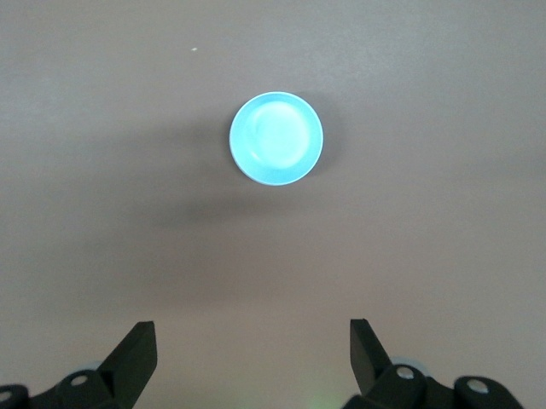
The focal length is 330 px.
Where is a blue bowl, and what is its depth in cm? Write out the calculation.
Location: (277, 138)
Edges: (275, 91), (275, 185)
Apparent size = 185 - 91 = 94 px
Real size ~ 12.2 cm
Distance = focal length * real size / apparent size = 330 * 12.2 / 94 = 42.8 cm
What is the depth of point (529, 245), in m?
0.51
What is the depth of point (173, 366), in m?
0.60
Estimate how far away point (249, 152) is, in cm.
46.7
